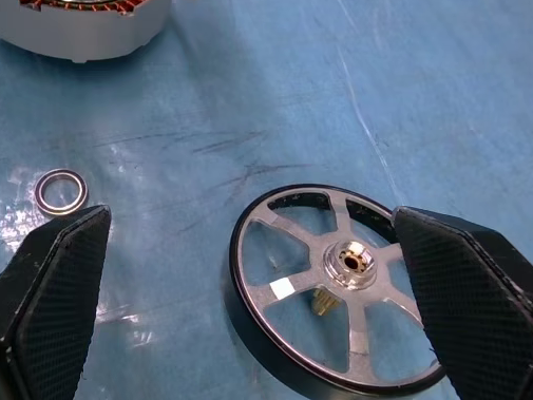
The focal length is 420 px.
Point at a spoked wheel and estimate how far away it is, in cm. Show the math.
Pixel: (347, 272)
Edges: (237, 331), (391, 279)
Apparent size = √((391 − 237)² + (331 − 279)²) = 163 px
True size ≈ 5.6 cm
Depth = focal length × true size / apparent size = 420 × 5.6 / 163 = 14.4 cm
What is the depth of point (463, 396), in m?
0.075
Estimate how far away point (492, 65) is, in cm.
25.4
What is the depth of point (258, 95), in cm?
20.7
